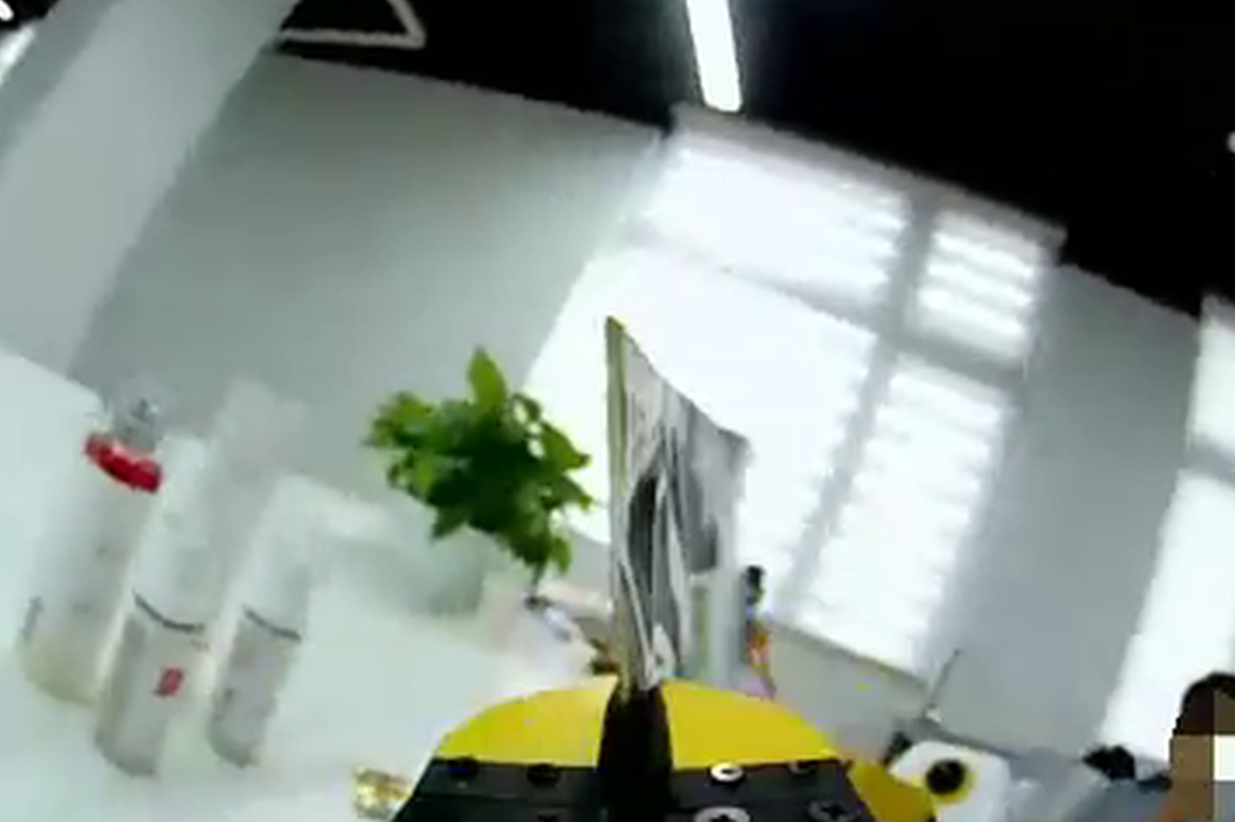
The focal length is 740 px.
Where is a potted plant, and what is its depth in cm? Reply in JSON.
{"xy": [487, 476], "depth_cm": 103.7}
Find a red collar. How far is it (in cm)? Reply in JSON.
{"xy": [123, 466], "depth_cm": 27.3}
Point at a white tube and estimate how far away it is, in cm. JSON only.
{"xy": [175, 632], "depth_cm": 25.0}
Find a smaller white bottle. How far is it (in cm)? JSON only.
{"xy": [268, 650], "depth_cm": 31.5}
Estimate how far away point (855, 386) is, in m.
2.54
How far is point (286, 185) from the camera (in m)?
3.33
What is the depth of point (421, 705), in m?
0.55
